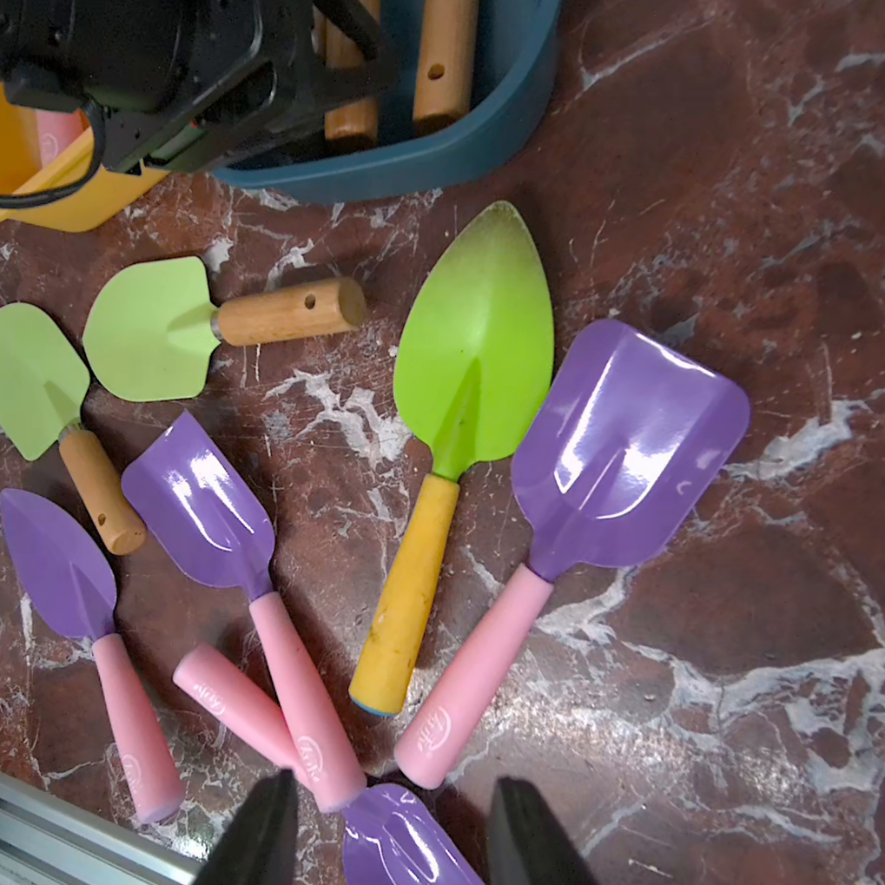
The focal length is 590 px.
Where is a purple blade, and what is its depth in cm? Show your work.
Location: (637, 430)
Edges: (557, 578), (677, 353)
Span in pixels = √((677 − 557)² + (578 − 353)²) = 255 px
True span ≈ 9.7 cm
Distance from the camera = focal length × true span / span in pixels = 590 × 9.7 / 255 = 22.4 cm
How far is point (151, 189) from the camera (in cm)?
33.7
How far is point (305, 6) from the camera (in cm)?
17.7
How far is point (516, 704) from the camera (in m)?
0.273
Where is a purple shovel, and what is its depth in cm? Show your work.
Location: (58, 560)
Edges: (24, 490), (179, 805)
Span in pixels = √((179 − 24)² + (805 − 490)²) = 351 px
True span ≈ 20.3 cm
Distance from the camera = focal length × true span / span in pixels = 590 × 20.3 / 351 = 34.1 cm
